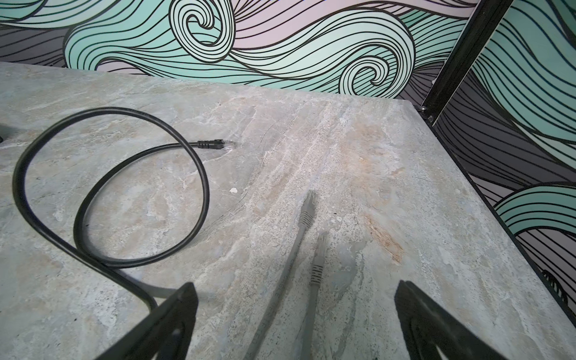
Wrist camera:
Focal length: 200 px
Would the grey-cabled plug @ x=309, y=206 need to move right to be level horizontally with the gripper, the gripper staying put? True or false?
Answer: false
State whether the grey-cabled plug lies to the right or left of the black power lead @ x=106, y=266 as seen in the image.
Answer: right
Which way does the grey-cabled plug have to go in the picture to reach the black power lead? Up or down?
Answer: down
